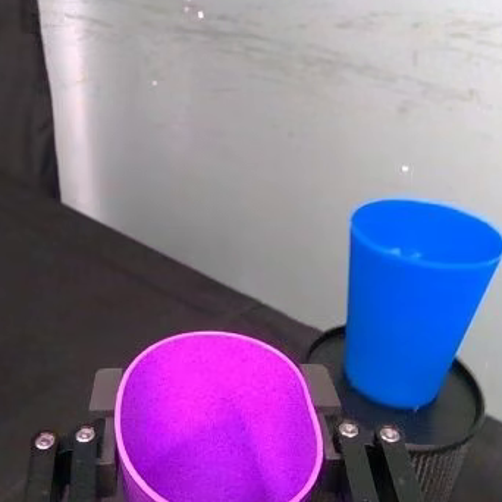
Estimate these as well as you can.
(1) Length of the blue cup at 402,353 (longest side)?
Solution: ~9.5cm
(2) Determine whether the purple cup at 217,429 or the blue cup at 402,353 is closer to the camera.
Solution: the purple cup
(3) need distance the purple cup at 217,429 to the blue cup at 402,353
Solution: ~11.7cm
